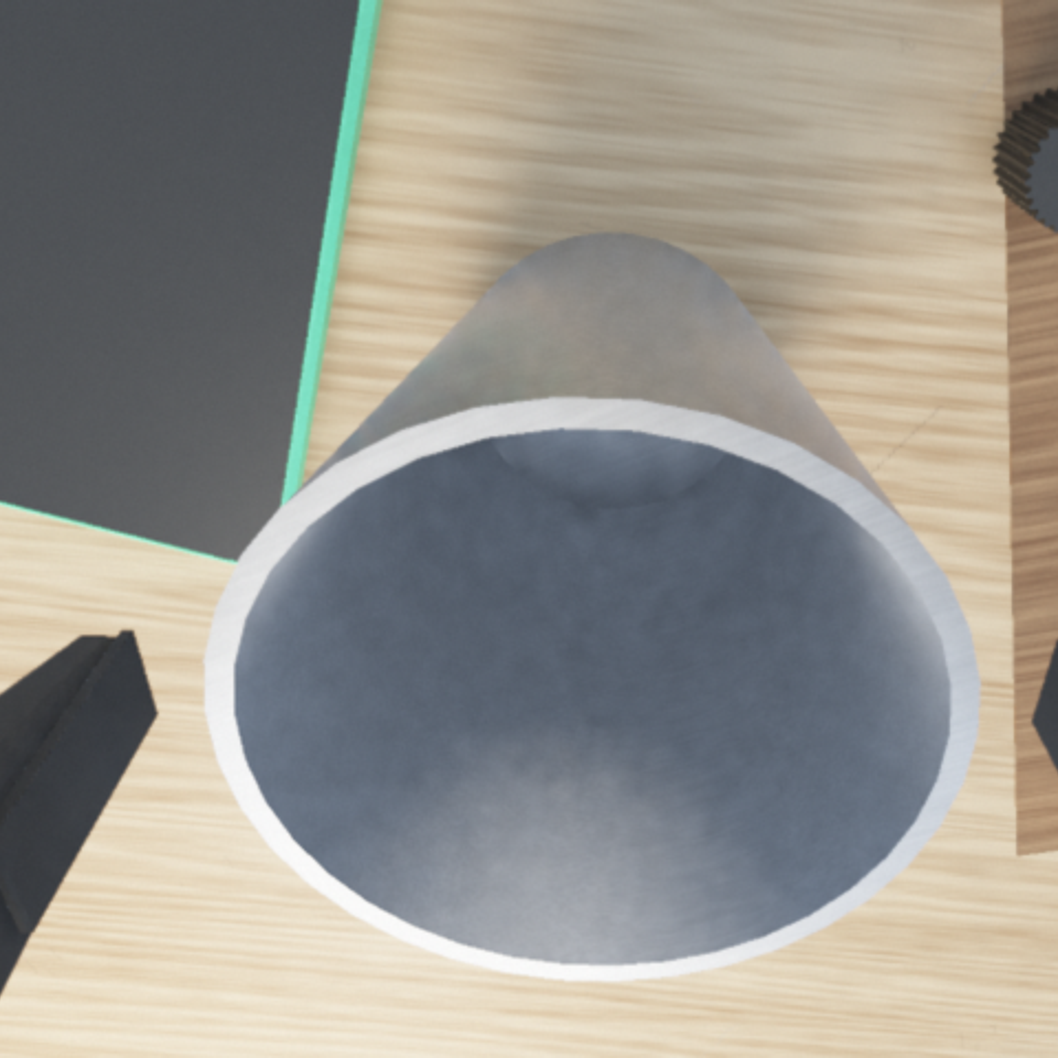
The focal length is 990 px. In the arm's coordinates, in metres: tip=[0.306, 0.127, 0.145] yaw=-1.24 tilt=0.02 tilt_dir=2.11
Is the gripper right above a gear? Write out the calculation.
Gear: at (1052, 148)
Going straight down, the gripper lands at: (614, 383)
Error right in the picture ≈ 0.068 m
Error up in the picture ≈ 0.047 m
Picture right, in the arm's axes = (cos(yaw), sin(yaw)) = (cos(-1.24), sin(-1.24)) = (0.325, -0.946)
Picture up, in the arm's axes = (-sin(yaw), cos(yaw)) = (0.946, 0.325)
Move = error right × picture right + error up × picture up = 0.068 × (0.325, -0.946) + 0.047 × (0.946, 0.325) = (0.067, -0.049) m
Target = tip + move = (0.306, 0.127) + (0.067, -0.049) = (0.373, 0.078) m
Distance to move = √(0.067² + (-0.049)²) = 0.083 m
Lined up (within 0.02 m)? 0.083 ≥ 0.02, so no
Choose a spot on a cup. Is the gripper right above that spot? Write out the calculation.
Cup: at (594, 642)
Going straight down, the gripper lands at: (614, 383)
Error right in the picture ≈ -0.003 m
Error up in the picture ≈ -0.033 m
Picture right, in the arm's axes = (cos(yaw), sin(yaw)) = (cos(-1.24), sin(-1.24)) = (0.325, -0.946)
Picture up, in the arm's axes = (-sin(yaw), cos(yaw)) = (0.946, 0.325)
Move = error right × picture right + error up × picture up = -0.003 × (0.325, -0.946) + (-0.033) × (0.946, 0.325) = (-0.032, -0.008) m
Target = tip + move = (0.306, 0.127) + (-0.032, -0.008) = (0.274, 0.119) m
Distance to move = √((-0.032)² + (-0.008)²) = 0.033 m
Lined up (within 0.02 m)? 0.033 ≥ 0.02, so no
